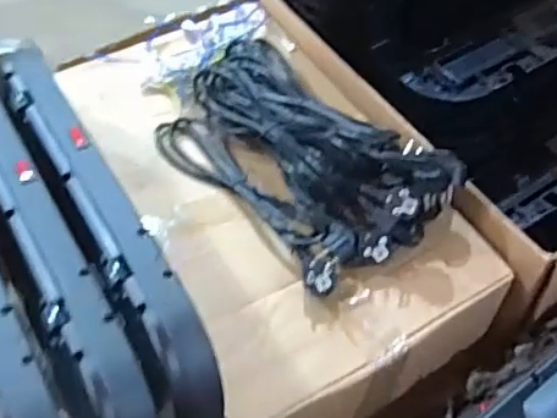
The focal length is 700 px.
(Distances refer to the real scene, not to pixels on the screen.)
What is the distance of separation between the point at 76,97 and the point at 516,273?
1.878 ft

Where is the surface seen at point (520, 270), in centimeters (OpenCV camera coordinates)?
(25.5, 6.5, 73.1)

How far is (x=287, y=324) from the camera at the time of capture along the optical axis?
0.697 m

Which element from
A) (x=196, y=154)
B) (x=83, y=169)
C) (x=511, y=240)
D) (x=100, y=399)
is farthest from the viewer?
(x=196, y=154)

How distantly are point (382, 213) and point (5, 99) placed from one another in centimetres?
40.4

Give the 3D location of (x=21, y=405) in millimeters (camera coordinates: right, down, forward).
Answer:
(-188, 144, 512)

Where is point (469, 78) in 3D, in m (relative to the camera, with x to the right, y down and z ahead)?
(0.239, -0.162, 0.868)

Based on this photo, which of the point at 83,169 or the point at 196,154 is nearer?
the point at 83,169

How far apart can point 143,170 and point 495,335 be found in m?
0.449

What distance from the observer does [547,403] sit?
655 millimetres

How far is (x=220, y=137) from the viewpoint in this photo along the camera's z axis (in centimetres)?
85.9

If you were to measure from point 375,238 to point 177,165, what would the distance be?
250mm

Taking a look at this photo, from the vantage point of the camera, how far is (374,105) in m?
0.850

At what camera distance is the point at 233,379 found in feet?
2.151

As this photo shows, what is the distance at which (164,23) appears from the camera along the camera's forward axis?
102.3cm

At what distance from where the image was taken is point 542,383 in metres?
0.673

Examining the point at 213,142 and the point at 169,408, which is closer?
the point at 169,408

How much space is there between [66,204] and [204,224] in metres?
0.179

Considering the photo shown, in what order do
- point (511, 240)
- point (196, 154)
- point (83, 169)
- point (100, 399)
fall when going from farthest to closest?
point (196, 154)
point (511, 240)
point (83, 169)
point (100, 399)

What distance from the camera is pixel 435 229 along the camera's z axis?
29.76 inches

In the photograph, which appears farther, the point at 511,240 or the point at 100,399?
the point at 511,240

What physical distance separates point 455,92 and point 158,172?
37.9cm

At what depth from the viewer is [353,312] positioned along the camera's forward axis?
0.719 m
